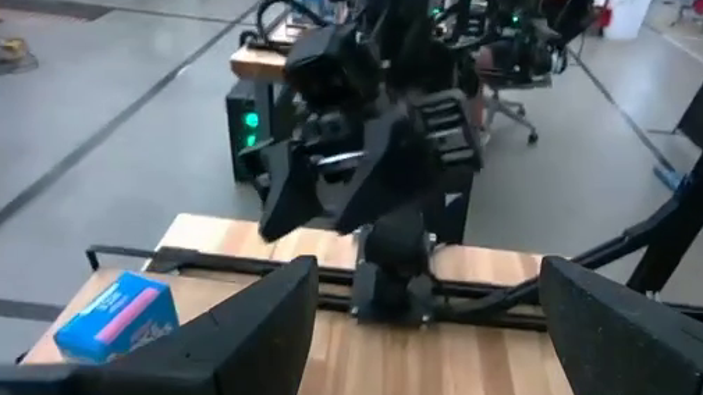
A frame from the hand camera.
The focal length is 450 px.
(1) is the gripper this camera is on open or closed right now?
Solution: It's open, with its two black fingers spread wide apart.
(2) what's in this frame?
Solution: A wrist-camera view of a wooden tabletop with a blue and pink box on the left, a black robot arm mounted across from the camera, and a workshop-like space with a grey floor behind.
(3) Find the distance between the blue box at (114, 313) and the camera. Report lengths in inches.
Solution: Close to 12.8 inches.
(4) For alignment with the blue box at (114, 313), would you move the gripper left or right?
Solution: The answer is left.
